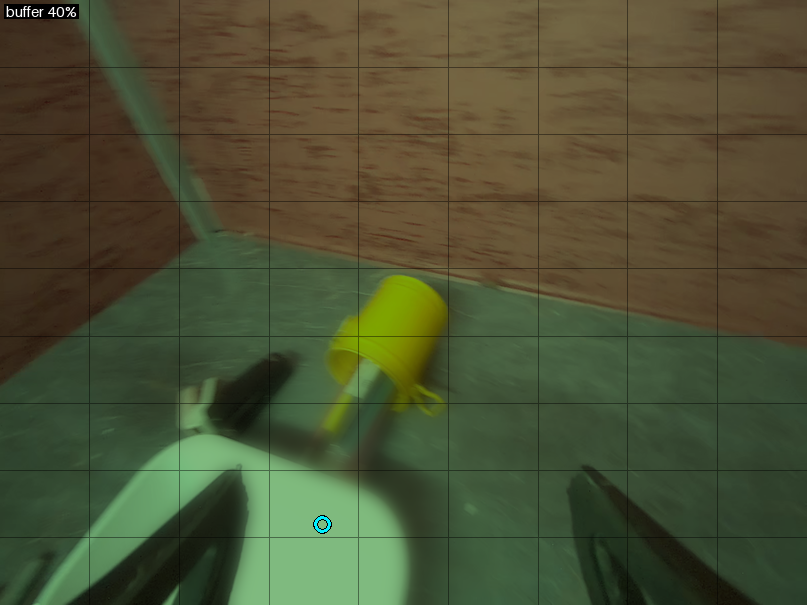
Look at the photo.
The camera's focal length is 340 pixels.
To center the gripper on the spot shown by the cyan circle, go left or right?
Left.
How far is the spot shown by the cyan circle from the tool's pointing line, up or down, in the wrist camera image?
22.5cm down.
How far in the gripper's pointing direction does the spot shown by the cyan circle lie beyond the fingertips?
About 13.0cm.
